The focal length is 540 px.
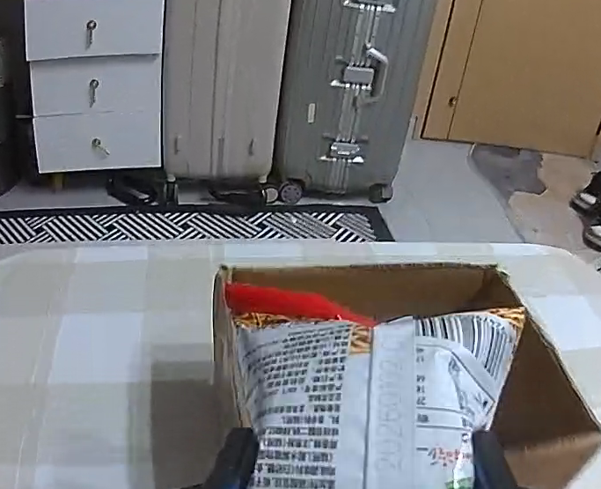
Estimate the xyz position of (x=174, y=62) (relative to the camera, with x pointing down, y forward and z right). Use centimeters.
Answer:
(-53.2, 148.0, -37.2)

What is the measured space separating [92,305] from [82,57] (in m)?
1.173

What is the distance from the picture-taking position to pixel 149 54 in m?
1.431

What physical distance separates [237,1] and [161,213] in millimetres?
702

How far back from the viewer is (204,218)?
1709 millimetres

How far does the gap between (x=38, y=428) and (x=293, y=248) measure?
36.0cm

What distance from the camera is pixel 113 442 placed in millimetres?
390

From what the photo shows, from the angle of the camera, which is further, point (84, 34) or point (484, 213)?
point (484, 213)

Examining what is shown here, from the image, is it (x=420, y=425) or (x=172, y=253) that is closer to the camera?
(x=420, y=425)

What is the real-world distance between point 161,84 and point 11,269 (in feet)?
3.562

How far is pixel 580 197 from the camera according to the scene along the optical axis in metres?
2.197

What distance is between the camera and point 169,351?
488 mm

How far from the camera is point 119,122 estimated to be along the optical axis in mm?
1573

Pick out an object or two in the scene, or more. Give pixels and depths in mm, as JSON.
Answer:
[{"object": "open cardboard box", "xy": [539, 395], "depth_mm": 325}, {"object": "white snack bag", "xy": [369, 439], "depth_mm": 100}, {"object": "desk", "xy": [43, 386], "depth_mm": 425}]

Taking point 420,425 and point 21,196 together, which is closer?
point 420,425

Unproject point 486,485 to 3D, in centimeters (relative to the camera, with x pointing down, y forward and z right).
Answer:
(4.3, 8.6, 3.3)

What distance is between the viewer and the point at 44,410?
1.322ft

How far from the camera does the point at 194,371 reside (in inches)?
18.48
